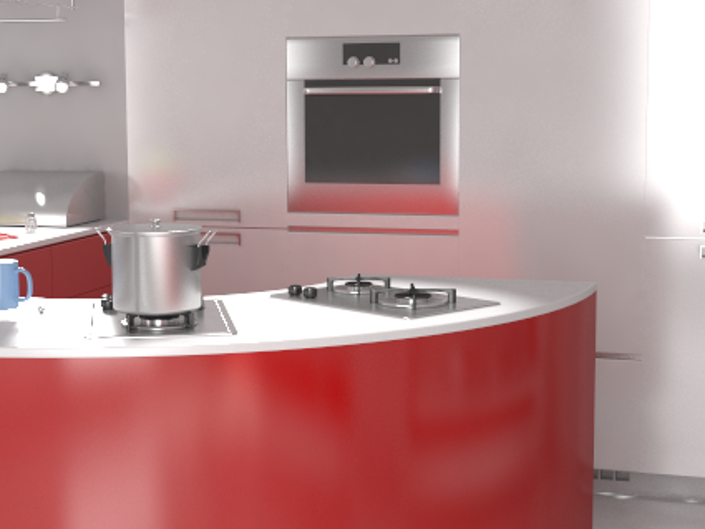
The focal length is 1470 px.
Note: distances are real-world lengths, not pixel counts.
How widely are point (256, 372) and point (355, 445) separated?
26 centimetres

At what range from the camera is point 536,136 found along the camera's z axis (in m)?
4.81

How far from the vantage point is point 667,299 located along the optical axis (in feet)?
15.6

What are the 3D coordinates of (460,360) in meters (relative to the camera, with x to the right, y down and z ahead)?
(0.22, 0.20, 3.04)

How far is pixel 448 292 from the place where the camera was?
3239mm

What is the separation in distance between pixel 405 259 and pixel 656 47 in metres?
1.06

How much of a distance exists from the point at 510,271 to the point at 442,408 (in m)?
1.91

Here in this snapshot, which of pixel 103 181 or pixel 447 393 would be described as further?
pixel 103 181

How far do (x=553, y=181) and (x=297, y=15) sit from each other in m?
1.03

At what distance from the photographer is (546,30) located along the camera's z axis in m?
4.76

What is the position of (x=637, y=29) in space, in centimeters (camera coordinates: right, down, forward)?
(89, -74, 468)

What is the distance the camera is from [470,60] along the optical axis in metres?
4.84

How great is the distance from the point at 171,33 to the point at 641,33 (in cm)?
160

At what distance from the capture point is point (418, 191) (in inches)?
194

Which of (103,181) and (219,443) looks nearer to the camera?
(219,443)

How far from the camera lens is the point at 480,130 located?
15.9 feet

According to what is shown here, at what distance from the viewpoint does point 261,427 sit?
2829mm

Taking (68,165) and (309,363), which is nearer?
(309,363)

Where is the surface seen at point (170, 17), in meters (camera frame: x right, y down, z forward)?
(-0.64, -0.86, 5.10)

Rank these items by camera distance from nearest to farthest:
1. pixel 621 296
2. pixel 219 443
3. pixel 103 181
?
1. pixel 219 443
2. pixel 621 296
3. pixel 103 181

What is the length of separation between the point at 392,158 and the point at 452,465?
2.05m

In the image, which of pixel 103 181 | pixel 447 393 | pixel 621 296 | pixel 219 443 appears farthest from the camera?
pixel 103 181

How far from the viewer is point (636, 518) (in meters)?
4.66
